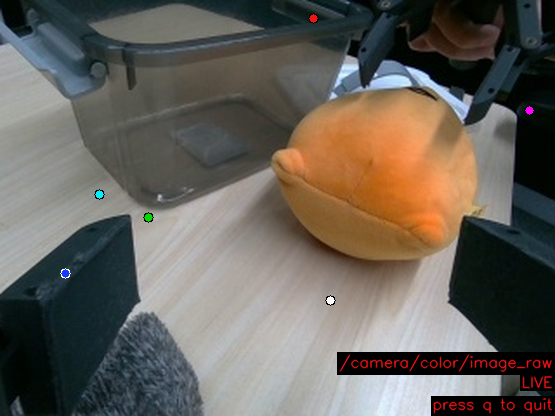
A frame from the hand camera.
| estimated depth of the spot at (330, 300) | 24.9 cm |
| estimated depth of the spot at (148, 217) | 27.7 cm |
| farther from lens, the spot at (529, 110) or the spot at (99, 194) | The spot at (529, 110) |
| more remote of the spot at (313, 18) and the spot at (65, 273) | The spot at (313, 18) |
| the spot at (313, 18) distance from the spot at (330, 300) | 24.8 cm |
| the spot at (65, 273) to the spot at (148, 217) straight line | 22.0 cm |
